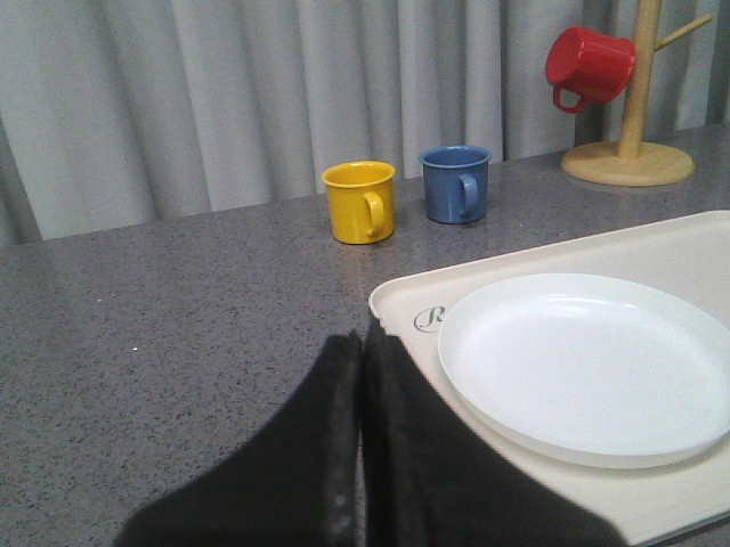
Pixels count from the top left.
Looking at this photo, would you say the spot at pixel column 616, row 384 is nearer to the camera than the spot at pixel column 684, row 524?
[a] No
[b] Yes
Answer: [a]
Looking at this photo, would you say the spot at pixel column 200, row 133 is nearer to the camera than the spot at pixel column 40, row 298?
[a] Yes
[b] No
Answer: [b]
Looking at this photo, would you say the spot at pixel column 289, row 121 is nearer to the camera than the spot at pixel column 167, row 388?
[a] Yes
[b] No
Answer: [b]
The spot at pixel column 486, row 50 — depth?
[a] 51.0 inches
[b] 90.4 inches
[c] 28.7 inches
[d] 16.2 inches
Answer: [c]
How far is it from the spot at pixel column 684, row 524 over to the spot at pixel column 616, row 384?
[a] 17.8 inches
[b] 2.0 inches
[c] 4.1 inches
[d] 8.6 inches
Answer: [c]
